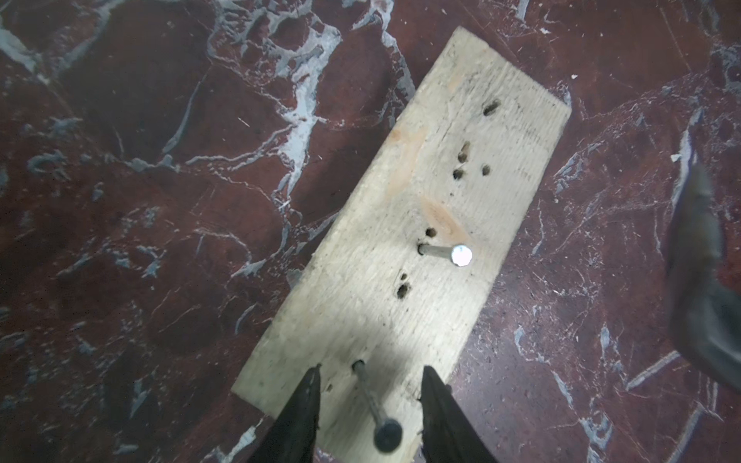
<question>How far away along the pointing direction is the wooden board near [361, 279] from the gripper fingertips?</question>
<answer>Along the tool axis, the wooden board near [361, 279] sits beyond the tool tip by 3.3 cm.</answer>
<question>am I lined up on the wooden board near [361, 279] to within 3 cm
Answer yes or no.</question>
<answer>yes</answer>
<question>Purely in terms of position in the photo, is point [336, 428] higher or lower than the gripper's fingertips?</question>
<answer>In the photo, point [336, 428] appears lower than the gripper's fingertips.</answer>
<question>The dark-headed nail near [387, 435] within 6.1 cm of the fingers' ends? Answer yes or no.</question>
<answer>yes</answer>
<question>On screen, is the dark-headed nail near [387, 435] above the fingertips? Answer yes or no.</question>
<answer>No.</answer>
